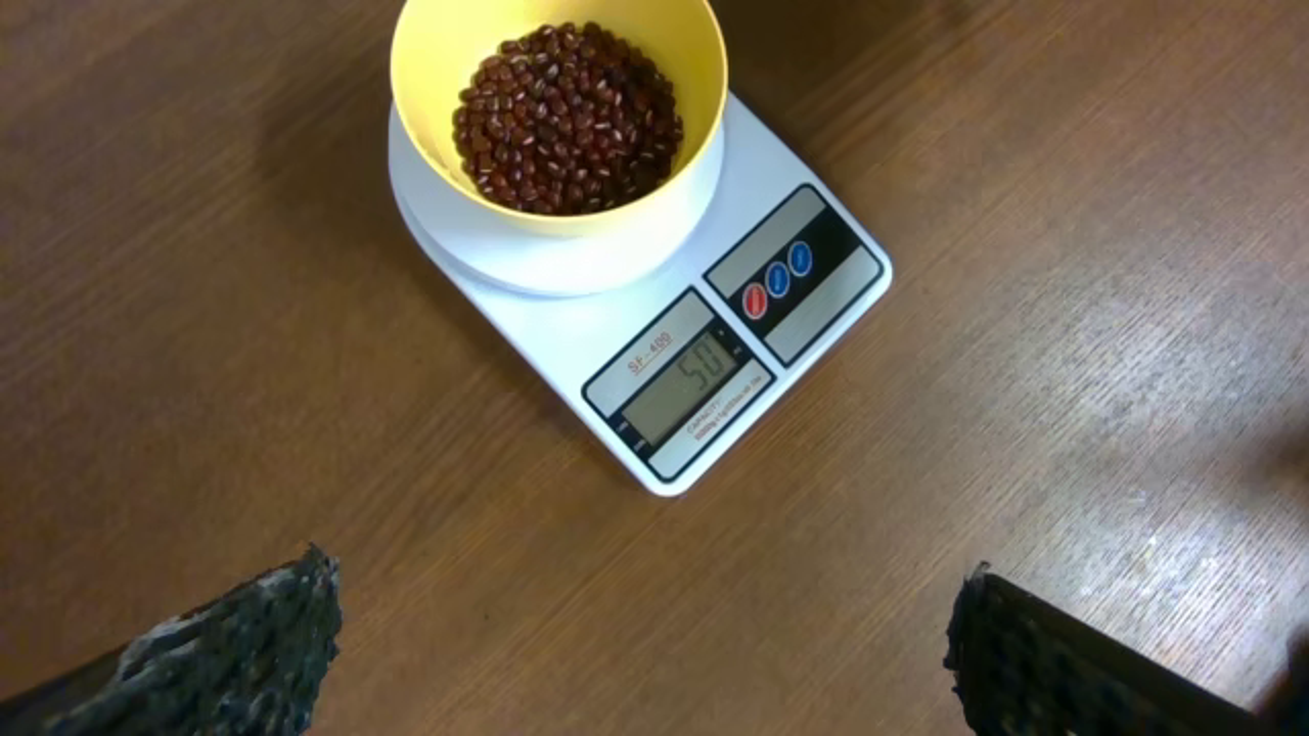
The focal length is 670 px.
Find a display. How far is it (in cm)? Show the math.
Position in the image: (702, 366)
Edge pixels: (636, 430), (722, 348)
Size in pixels = √((722 − 636)² + (430 − 348)²) = 119 px
True size ≈ 5.2 cm
Distance from the camera = focal length × true size ÷ size in pixels = 670 × 5.2 ÷ 119 = 29.3 cm
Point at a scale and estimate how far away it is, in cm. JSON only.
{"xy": [669, 317], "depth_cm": 28.7}
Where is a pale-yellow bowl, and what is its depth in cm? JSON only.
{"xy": [453, 31], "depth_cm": 25.6}
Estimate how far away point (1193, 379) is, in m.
0.32
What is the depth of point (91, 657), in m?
0.27
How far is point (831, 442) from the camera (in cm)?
30.5
